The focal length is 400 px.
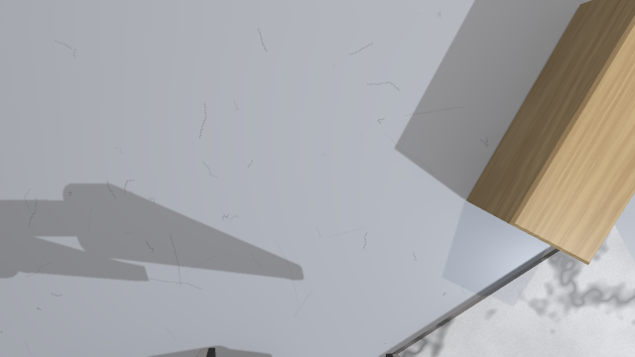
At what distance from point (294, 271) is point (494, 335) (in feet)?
0.323

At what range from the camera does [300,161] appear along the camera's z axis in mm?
169

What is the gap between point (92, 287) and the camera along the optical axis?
0.173 metres

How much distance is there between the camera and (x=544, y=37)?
0.167 metres

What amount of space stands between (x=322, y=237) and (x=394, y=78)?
0.074 meters

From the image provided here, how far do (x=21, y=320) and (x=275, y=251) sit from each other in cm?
11.4

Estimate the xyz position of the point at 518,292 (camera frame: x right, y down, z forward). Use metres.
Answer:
(0.092, 0.052, 0.183)

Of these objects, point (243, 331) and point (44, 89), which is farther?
point (243, 331)

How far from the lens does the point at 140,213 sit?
0.169m

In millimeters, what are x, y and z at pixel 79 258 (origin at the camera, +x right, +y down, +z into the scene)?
(-101, 34, 171)

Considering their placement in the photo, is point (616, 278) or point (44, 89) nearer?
point (44, 89)

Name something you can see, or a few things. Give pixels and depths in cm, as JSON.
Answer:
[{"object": "block", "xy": [571, 138], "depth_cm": 13.6}]

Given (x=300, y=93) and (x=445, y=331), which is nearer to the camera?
(x=300, y=93)

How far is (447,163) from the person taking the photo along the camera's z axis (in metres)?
0.173

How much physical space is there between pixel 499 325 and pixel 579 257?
0.192 feet

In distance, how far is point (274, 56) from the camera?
161 mm

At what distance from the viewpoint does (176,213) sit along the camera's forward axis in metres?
0.170

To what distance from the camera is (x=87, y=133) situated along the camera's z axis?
0.162 m
